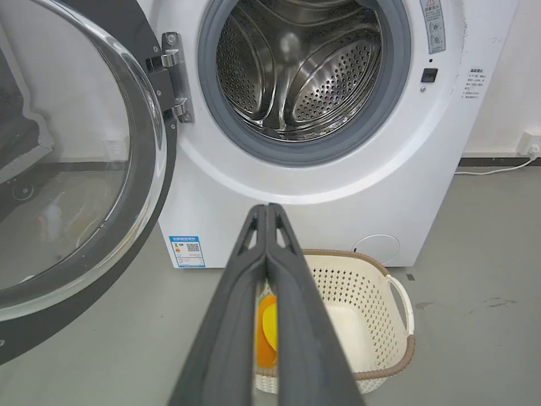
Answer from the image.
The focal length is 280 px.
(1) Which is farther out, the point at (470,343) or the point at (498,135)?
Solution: The point at (498,135).
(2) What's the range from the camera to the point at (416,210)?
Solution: 57.6 cm.
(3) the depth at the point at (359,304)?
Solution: 60.6 cm.
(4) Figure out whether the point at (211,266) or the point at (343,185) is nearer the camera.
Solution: The point at (343,185).
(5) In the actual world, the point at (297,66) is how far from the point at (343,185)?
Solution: 41.2 cm.
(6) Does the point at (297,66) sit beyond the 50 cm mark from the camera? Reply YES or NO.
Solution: YES.
